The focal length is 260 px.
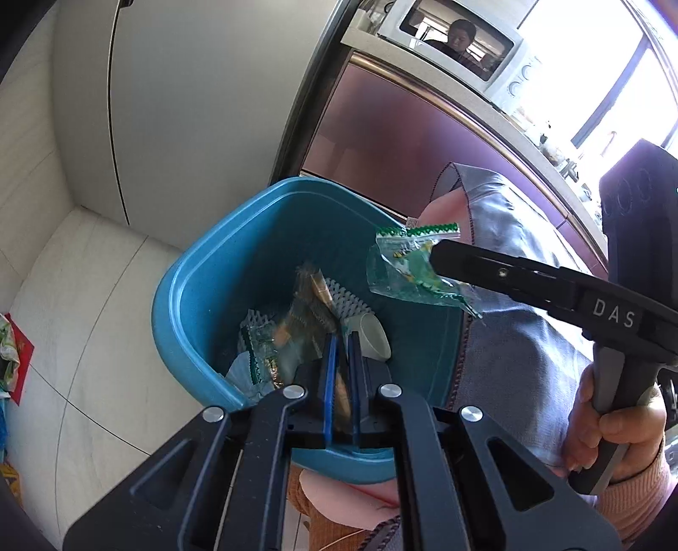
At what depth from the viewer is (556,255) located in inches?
10.14

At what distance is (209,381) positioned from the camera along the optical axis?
0.100 metres

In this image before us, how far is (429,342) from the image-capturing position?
8.22 inches

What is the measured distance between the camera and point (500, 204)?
262 millimetres

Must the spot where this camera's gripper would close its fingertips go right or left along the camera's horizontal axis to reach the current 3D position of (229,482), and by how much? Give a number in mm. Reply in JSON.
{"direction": "left", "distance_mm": 33}

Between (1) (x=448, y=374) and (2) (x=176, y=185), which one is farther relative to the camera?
(2) (x=176, y=185)

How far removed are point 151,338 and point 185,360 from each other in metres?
0.736

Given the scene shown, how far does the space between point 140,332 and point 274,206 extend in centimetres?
73.0

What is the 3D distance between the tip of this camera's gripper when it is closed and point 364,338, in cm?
11.9

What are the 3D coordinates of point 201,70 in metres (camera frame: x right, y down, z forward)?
(-0.261, -0.379, 0.321)

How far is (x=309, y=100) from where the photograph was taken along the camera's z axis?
1.499 feet

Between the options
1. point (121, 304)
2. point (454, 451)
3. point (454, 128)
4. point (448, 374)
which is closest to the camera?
point (454, 451)

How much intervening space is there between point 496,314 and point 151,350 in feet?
2.716

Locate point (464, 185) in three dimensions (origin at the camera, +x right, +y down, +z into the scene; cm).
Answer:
(19.4, -14.1, 36.5)

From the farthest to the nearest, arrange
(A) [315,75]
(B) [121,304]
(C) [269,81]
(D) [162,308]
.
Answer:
(B) [121,304], (A) [315,75], (C) [269,81], (D) [162,308]

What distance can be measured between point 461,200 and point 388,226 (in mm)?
185

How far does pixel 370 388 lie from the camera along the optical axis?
86 mm

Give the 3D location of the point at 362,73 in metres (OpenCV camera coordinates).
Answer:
(0.041, -0.390, 0.396)

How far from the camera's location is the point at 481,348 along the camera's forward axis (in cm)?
15.3

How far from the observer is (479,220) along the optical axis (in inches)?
9.74

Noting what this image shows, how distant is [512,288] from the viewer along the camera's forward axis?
9.7cm

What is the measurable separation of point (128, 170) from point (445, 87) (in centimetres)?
80.9

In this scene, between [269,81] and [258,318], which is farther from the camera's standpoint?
[269,81]

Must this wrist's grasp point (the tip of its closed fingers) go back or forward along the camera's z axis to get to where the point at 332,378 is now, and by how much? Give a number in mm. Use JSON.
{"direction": "back", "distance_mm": 38}

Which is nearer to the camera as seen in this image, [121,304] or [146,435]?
[146,435]

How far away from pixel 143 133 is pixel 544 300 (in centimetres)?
73.5

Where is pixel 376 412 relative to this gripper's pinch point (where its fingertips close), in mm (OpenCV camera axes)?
(11, 9, -56)
